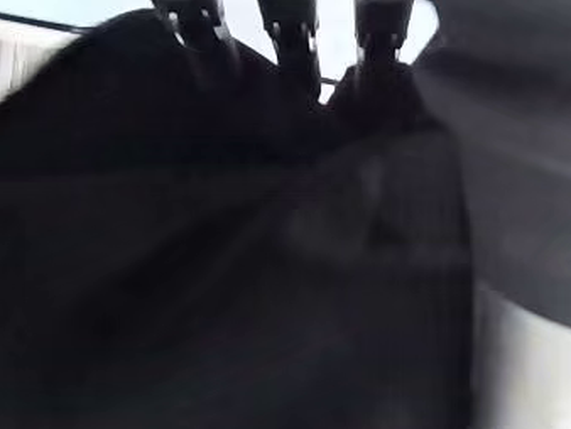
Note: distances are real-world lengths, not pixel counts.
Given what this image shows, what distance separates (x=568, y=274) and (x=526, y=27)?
0.092ft

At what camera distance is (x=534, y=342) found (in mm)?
62

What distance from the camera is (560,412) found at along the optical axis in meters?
0.064

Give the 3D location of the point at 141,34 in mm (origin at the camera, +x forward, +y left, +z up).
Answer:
(144, 38, 48)

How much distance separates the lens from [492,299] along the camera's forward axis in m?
0.065

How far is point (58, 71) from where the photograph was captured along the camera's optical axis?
156 mm

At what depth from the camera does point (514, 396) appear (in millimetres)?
67

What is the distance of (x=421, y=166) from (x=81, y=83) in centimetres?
8.9

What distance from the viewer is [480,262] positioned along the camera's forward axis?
2.53 inches

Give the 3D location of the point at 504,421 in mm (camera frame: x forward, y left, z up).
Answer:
(70, -31, -30)

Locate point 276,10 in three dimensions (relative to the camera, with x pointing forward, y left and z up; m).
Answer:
(0.147, 0.002, 0.058)

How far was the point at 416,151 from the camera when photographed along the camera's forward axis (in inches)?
3.68

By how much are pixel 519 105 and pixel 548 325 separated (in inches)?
1.15

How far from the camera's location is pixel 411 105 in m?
0.129

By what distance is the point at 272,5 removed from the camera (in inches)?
5.73

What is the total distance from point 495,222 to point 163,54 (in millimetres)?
105
